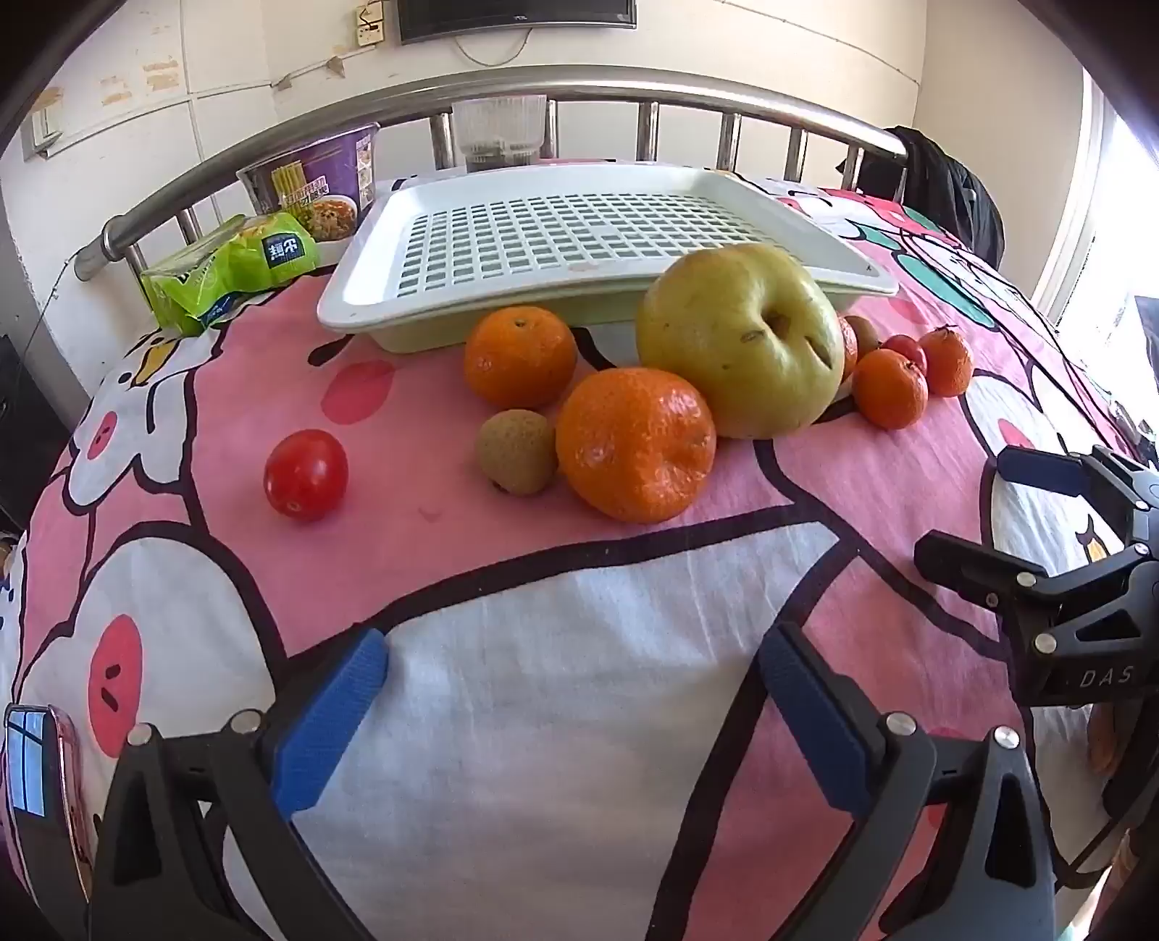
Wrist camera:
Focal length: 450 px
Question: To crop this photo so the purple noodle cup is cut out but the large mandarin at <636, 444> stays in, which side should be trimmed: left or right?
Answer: left

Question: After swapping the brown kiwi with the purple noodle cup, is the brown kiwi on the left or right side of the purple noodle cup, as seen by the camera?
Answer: left

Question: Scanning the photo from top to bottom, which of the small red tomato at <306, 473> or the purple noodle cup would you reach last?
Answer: the small red tomato

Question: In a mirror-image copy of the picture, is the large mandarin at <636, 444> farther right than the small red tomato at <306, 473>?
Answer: no

